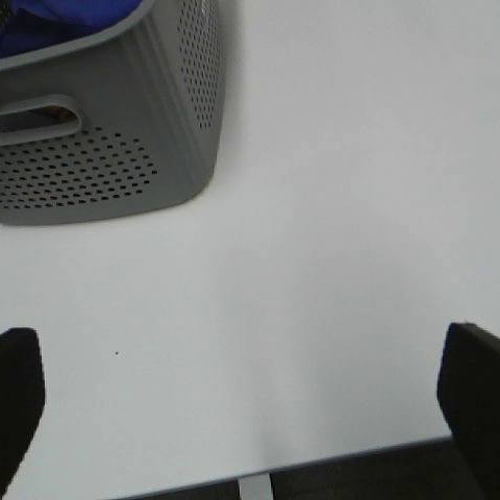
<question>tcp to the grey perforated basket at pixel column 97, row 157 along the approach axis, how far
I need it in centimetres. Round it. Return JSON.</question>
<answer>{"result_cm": 29}</answer>
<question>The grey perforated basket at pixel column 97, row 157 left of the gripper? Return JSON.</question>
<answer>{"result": true}</answer>
